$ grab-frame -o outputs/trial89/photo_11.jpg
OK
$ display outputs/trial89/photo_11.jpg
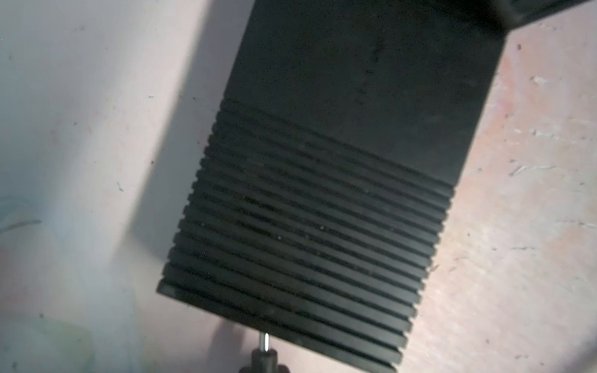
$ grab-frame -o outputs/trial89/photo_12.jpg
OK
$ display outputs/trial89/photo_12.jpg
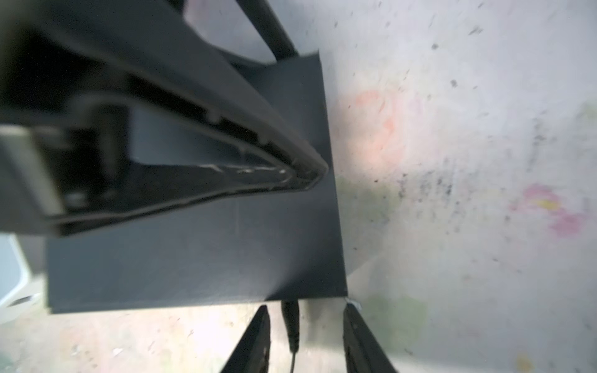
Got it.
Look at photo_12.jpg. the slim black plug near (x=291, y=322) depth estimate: 11.1 centimetres.
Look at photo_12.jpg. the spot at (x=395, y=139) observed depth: 11.3 centimetres.
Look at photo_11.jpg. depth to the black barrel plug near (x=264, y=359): 7.5 centimetres.
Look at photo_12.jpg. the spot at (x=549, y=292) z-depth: 10.0 centimetres.
